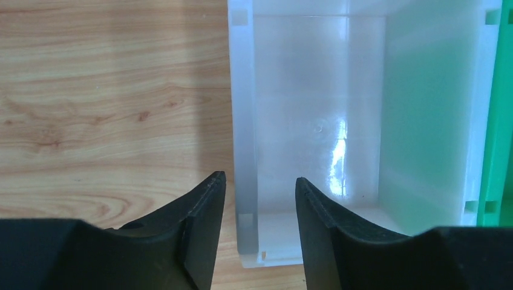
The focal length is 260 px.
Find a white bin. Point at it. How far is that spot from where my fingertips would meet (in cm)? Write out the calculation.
Where the fingertips would meet: pixel (259, 180), depth ≈ 14.9 cm
White bin: pixel (362, 74), depth ≈ 19.0 cm
Forward = object depth - fingertip depth = 19.0 - 14.9 = 4.1 cm
Right of the fingertips ≈ 7.5 cm
Down from the fingertips ≈ -7.3 cm
Straight-line distance = sqrt(forward^2 + right^2 + down^2) = sqrt(4.1^2 + 7.5^2 + (-7.3)^2) = 11.2 cm
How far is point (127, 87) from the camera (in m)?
0.18
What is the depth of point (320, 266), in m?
0.08
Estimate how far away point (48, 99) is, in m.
0.18
